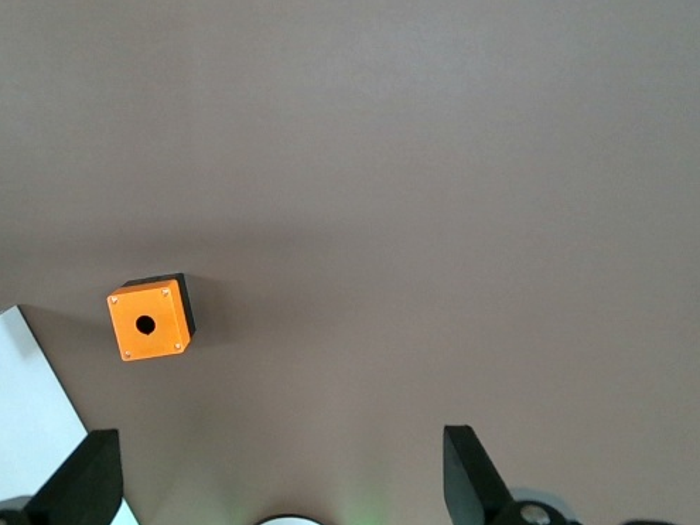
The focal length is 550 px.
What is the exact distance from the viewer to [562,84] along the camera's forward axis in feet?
2.016

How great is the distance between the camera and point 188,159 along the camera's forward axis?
61.8 cm

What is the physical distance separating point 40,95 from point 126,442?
44.1 centimetres

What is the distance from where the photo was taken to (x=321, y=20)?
0.587 m

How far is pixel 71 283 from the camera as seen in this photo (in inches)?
25.47

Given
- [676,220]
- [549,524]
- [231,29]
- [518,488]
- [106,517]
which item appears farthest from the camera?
[518,488]

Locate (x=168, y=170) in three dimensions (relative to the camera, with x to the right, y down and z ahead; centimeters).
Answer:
(-21.0, -10.7, 62.0)

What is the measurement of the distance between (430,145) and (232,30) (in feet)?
0.838

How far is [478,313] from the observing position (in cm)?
67.7

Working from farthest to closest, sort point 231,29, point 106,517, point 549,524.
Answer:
1. point 231,29
2. point 106,517
3. point 549,524

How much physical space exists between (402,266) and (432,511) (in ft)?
1.108

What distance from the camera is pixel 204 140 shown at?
24.15 inches

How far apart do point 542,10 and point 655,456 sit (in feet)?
1.876

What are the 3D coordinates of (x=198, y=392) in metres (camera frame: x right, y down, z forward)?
(-0.191, 0.164, 0.688)

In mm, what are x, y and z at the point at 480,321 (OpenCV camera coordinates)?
(157, 72, 679)

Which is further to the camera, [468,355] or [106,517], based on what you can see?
[468,355]

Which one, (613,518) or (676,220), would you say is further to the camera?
(613,518)

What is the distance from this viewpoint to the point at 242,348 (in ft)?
2.218

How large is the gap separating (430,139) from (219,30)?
26.5cm

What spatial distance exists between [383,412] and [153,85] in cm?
48.2

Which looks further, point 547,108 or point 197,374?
point 197,374

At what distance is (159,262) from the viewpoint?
64.5cm

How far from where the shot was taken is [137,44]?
1.918 ft
